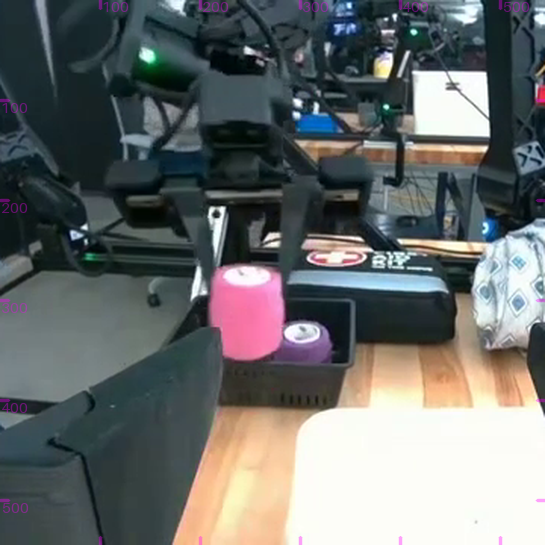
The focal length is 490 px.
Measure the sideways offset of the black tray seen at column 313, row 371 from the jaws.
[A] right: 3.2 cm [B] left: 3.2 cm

B

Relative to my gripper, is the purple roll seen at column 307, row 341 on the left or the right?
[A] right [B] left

B

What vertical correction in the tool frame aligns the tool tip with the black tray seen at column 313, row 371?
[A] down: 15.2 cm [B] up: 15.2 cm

A

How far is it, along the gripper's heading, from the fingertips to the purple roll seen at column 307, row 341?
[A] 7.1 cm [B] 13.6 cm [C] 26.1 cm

C

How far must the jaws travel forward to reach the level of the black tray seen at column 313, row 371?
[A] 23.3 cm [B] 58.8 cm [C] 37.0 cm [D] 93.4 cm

A

